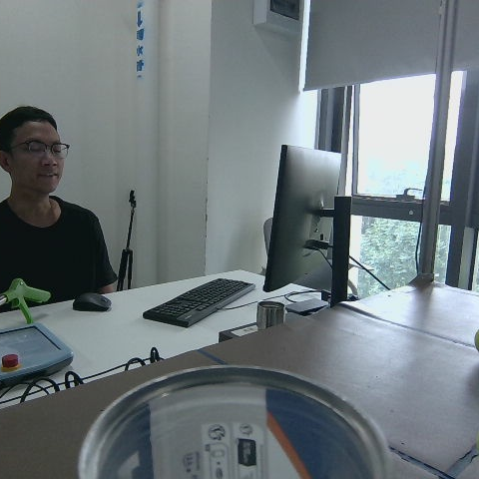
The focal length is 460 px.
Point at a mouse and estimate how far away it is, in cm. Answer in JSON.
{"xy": [89, 301], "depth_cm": 128.1}
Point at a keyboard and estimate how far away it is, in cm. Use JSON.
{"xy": [200, 301], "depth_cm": 131.5}
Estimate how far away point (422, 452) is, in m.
0.505
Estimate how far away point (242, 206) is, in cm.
259.4
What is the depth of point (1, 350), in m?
0.937
